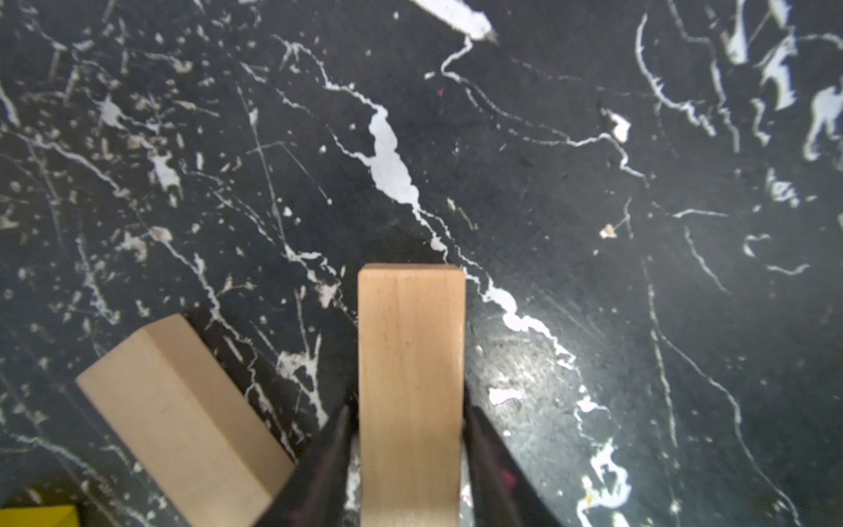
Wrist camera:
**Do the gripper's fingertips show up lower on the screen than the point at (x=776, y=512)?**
no

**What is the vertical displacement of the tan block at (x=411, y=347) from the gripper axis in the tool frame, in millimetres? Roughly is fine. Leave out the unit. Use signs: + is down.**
-32

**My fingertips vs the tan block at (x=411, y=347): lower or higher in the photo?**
lower

